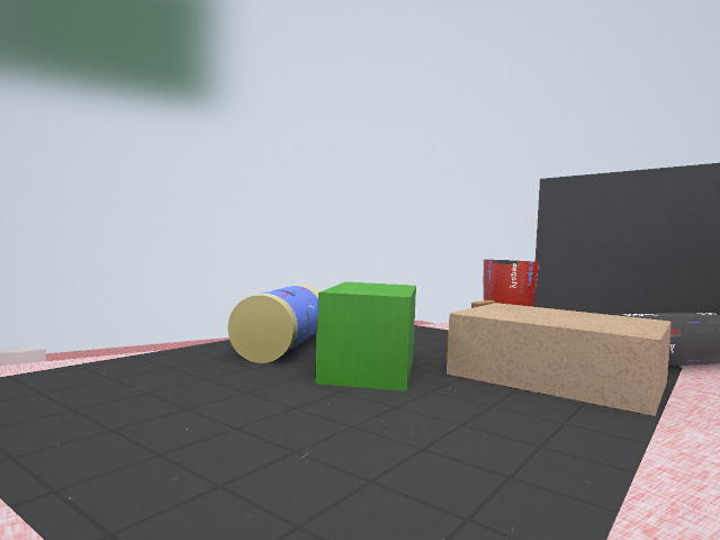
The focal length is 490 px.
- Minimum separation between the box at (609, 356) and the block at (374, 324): 32 mm
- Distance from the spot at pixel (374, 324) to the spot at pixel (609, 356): 172 mm
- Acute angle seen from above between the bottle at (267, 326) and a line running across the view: 80°
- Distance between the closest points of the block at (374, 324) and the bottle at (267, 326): 32 mm
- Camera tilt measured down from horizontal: 3°
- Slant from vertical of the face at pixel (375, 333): 0°
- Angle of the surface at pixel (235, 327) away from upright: 0°
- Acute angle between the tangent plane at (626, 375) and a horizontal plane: 90°
